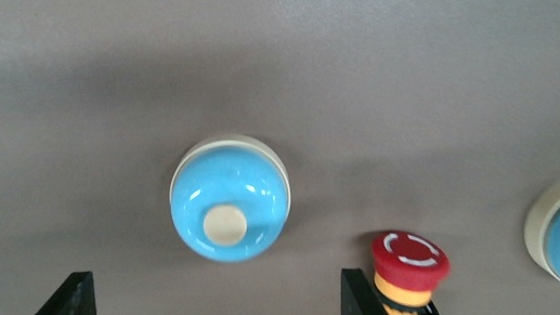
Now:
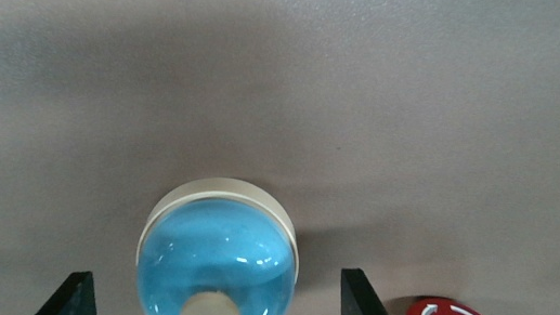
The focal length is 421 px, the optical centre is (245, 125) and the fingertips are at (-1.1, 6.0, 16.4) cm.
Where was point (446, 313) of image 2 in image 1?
[404, 240]
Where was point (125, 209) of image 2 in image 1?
[159, 158]
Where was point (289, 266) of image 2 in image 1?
[284, 200]
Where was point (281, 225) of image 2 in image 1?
[278, 171]
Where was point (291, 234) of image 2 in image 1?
[287, 180]
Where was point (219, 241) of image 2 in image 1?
[232, 174]
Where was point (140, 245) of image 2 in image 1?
[172, 184]
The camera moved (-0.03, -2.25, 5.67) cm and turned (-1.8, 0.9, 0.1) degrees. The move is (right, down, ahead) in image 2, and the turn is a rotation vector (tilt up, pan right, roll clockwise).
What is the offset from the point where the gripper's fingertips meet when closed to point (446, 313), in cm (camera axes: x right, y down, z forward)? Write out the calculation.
Match in image 1: (404, 240)
Lens distortion: small
Corrected for the turn = (404, 240) rotated by (1.8, -0.9, -0.1) degrees = (395, 225)
Disparity in y = 225 - 313 = -88 px
Pixels from centre = 225 - 125 = 100 px
Depth = (focal length · move down - pixels from centre · move ahead) / disparity = (421 · (-2.25) - 100 · 5.67) / (-88) = (-947.25 - 567) / (-88) = -1514.25 / (-88) = 17.2 cm
Right of the camera ≈ 8.4 cm
Down from the camera ≈ 7.8 cm
Offset = (right, down, depth) - fingertips = (8.4, 7.8, 17.2) - (-1.1, 6.0, 16.4) = (9.5, 1.8, 0.8) cm
Between the fingers? no
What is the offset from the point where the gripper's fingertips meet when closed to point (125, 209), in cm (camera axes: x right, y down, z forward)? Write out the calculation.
Match in image 1: (159, 158)
Lens distortion: small
Corrected for the turn = (159, 158) rotated by (1.8, -0.9, -0.1) degrees = (152, 145)
Disparity in y = 145 - 209 = -64 px
Pixels from centre = 145 - 125 = 20 px
Depth = (focal length · move down - pixels from centre · move ahead) / disparity = (421 · (-2.25) - 20 · 5.67) / (-64) = (-947.25 - 113.4) / (-64) = -1060.65 / (-64) = 16.6 cm
Right of the camera = (x - centre x) · depth / focal length = (125 - 245) · 16.6 / 421 = -4.7 cm
Down from the camera = (y - centre y) · depth / focal length = (209 - 125) · 16.6 / 421 = 3.3 cm
Offset = (right, down, depth) - fingertips = (-4.7, 3.3, 16.6) - (-1.1, 6.0, 16.4) = (-3.6, -2.7, 0.2) cm
Between the fingers? no
